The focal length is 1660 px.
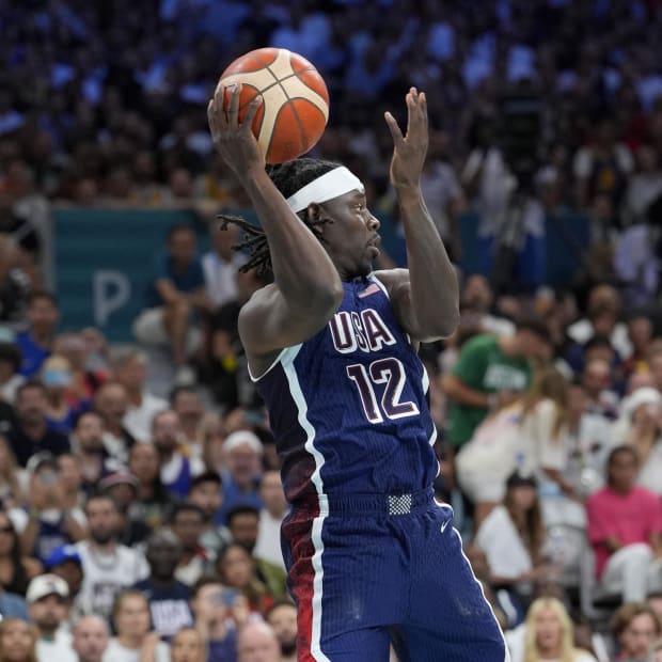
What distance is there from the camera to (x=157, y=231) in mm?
14227

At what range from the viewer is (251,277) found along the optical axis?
13.1m

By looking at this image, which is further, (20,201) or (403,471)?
(20,201)

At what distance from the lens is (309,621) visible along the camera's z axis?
16.4 feet

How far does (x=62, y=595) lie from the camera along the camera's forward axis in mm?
9117

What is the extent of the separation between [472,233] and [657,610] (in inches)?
241

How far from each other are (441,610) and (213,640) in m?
4.55

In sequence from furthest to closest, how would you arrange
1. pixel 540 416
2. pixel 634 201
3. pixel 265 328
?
pixel 634 201 > pixel 540 416 > pixel 265 328

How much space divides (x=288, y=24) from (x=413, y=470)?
14.0 metres

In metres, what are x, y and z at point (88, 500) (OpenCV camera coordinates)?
(-1.47, 1.02, 10.01)

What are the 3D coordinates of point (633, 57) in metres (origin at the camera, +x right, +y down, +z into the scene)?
(3.45, -3.12, 18.86)

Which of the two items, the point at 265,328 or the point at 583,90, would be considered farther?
the point at 583,90

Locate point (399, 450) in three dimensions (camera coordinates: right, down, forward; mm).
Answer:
(210, 363, 5047)

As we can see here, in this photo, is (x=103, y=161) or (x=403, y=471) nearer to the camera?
(x=403, y=471)

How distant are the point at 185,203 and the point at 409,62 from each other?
4279 millimetres

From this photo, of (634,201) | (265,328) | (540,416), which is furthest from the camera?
(634,201)

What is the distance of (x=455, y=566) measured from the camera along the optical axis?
5.07 metres

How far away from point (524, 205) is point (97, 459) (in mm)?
5546

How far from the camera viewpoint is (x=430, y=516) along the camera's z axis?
16.7 feet

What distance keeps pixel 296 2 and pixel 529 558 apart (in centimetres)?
986

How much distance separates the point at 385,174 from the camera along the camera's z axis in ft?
51.7

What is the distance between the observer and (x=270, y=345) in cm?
493

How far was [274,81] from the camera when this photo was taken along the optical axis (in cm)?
525
